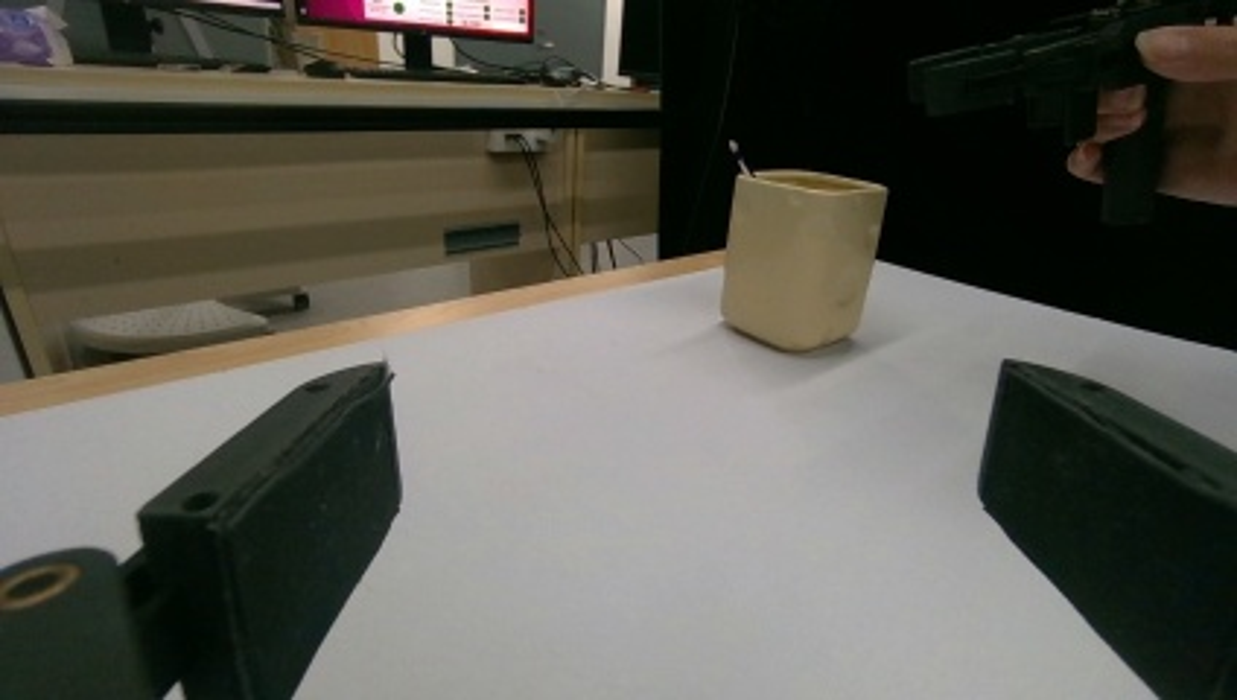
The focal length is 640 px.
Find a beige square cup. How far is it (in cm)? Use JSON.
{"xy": [806, 214], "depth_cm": 38.8}
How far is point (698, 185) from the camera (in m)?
1.359
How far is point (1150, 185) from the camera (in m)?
0.342
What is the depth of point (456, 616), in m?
0.212
